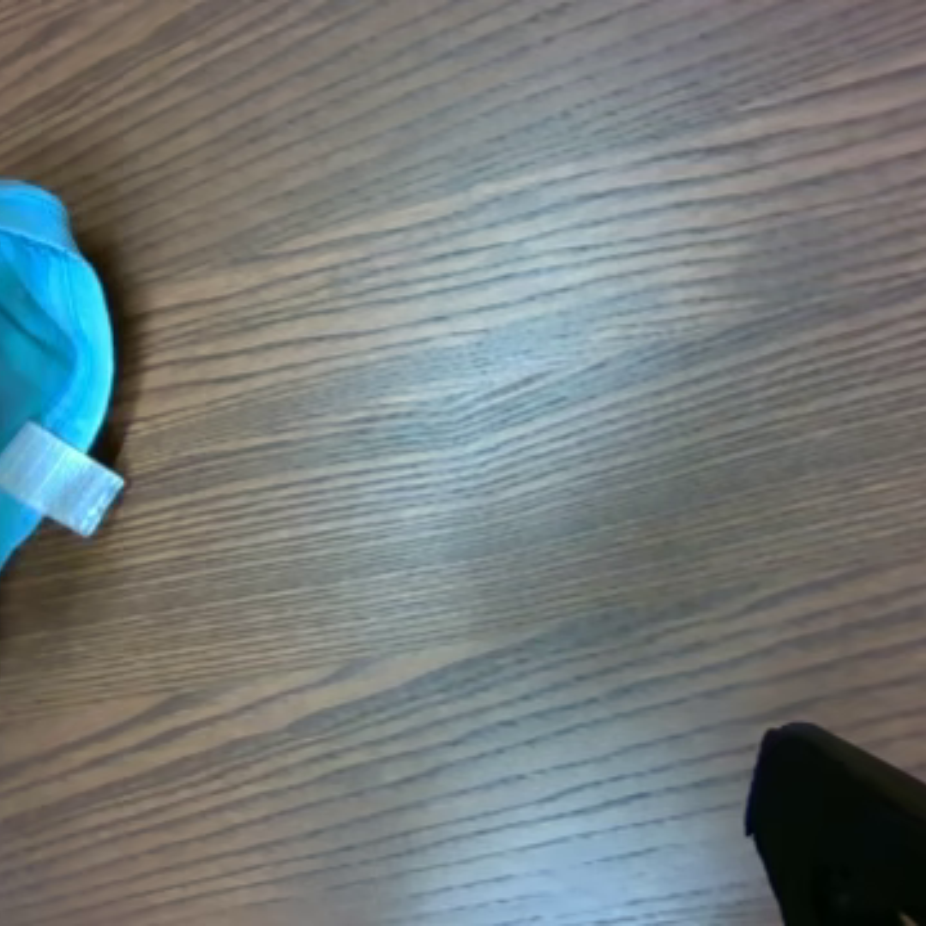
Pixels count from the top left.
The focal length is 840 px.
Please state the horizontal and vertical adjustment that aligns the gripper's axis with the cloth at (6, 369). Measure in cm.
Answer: Left 15.1 centimeters; down 3.9 centimeters
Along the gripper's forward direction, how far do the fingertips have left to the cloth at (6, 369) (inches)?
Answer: 10.2 inches
